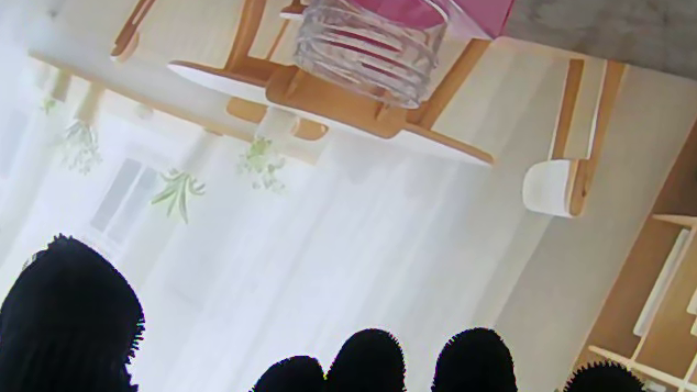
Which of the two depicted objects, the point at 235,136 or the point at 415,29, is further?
the point at 235,136

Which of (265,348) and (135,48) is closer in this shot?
(265,348)

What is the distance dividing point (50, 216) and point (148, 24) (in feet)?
0.87

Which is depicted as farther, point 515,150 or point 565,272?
point 515,150

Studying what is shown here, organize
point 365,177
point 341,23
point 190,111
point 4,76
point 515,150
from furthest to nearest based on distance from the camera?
1. point 4,76
2. point 190,111
3. point 365,177
4. point 515,150
5. point 341,23

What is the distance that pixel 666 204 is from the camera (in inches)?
18.21

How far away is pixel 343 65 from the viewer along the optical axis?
19.6 cm

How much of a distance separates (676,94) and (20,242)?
2.364ft

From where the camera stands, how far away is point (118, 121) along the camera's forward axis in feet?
2.41

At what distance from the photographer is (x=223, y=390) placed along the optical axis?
542 millimetres

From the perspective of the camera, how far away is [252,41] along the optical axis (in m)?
0.70

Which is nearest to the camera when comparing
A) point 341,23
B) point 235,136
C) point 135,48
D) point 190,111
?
point 341,23

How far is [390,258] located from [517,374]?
0.473 ft

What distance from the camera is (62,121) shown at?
76.7cm

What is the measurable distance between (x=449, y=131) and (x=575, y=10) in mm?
147

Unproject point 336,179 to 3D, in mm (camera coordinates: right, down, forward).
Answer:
(-12, -14, 579)

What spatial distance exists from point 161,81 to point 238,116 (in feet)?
0.42

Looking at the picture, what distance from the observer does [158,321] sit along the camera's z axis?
602 millimetres

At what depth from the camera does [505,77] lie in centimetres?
55.4

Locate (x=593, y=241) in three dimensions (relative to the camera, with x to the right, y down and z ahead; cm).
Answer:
(18.8, 3.6, 47.1)

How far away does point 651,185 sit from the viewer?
0.47 metres

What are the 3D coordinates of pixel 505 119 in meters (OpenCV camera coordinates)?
(0.135, -0.065, 0.539)

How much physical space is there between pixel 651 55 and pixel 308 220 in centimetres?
31.0
